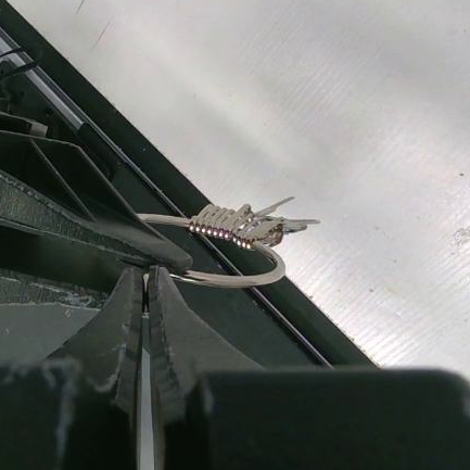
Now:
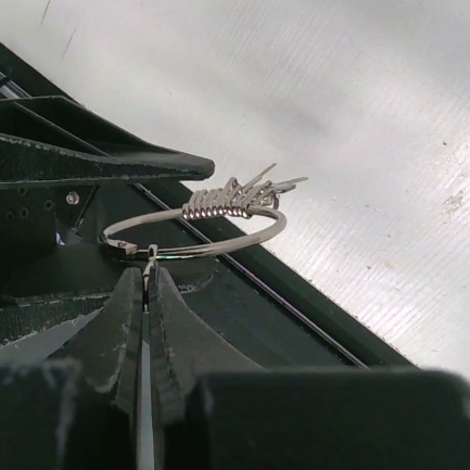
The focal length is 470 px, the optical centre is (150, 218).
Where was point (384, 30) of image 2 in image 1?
[414, 56]
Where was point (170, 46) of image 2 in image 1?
[201, 49]
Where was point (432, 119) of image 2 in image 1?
[452, 149]
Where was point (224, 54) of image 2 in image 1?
[252, 63]
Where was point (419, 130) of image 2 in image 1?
[437, 159]
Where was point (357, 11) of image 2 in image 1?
[389, 34]
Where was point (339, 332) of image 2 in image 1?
[333, 353]
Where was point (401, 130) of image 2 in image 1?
[419, 157]
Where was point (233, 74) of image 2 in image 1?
[259, 83]
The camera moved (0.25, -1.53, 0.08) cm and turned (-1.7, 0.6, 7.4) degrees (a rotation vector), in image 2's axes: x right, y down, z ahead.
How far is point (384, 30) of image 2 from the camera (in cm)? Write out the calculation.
In image 1: (414, 56)
Lens distortion: small
Corrected for the turn = (414, 56) rotated by (1.7, -0.6, -7.4) degrees = (387, 9)
Parallax in y = 9 − 30 = -21 px
Pixels from centre = 9 − 218 = -209 px
Depth = (focal length × move down − pixels from centre × move ahead) ÷ parallax = (470 × (-1.53) − (-209) × 0.08) ÷ (-21) = (-719.1 − (-16.72)) ÷ (-21) = -702.38 ÷ (-21) = 33.4 cm
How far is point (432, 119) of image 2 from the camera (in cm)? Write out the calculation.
In image 1: (452, 149)
Lens distortion: small
Corrected for the turn = (452, 149) rotated by (1.7, -0.6, -7.4) degrees = (435, 97)
Parallax in y = 97 − 119 = -22 px
Pixels from centre = 97 − 218 = -121 px
Depth = (focal length × move down − pixels from centre × move ahead) ÷ parallax = (470 × (-1.53) − (-121) × 0.08) ÷ (-22) = (-719.1 − (-9.68)) ÷ (-22) = -709.42 ÷ (-22) = 32.2 cm
